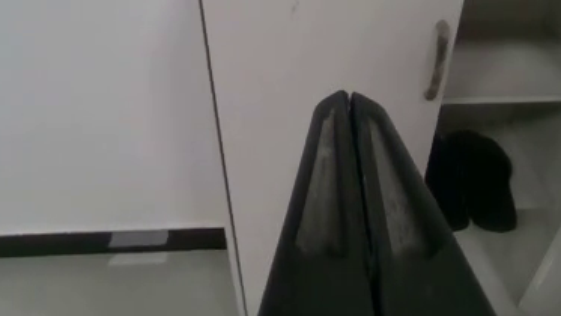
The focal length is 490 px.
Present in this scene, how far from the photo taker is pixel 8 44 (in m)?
0.743

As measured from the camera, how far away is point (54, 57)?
2.497ft

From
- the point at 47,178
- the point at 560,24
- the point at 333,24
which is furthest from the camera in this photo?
the point at 47,178

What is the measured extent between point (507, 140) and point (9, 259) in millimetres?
1021

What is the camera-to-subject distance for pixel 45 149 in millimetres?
887

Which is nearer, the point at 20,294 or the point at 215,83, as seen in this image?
the point at 215,83

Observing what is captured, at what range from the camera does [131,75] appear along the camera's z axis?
78.7 centimetres

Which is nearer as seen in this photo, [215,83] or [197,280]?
[215,83]

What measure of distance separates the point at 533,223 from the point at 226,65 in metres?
0.574

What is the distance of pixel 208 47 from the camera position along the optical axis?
1.564 feet

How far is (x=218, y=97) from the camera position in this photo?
51.7 cm

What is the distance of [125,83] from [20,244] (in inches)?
18.97

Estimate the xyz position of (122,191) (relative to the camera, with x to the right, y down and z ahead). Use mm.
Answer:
(-302, 64, 965)

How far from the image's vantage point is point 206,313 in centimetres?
97.7

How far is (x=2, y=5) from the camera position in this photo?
0.702 m

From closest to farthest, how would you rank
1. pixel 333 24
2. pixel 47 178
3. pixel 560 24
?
1. pixel 333 24
2. pixel 560 24
3. pixel 47 178

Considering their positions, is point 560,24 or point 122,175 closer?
point 560,24

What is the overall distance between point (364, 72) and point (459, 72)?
0.194 metres

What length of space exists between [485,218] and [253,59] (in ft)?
1.387

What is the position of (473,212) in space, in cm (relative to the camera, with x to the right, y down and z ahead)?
(28.0, 7.9, 69.9)

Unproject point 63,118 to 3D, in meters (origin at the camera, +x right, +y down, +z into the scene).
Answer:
(-0.362, -0.068, 0.839)

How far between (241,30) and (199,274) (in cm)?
68.6

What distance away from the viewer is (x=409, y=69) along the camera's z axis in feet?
1.635
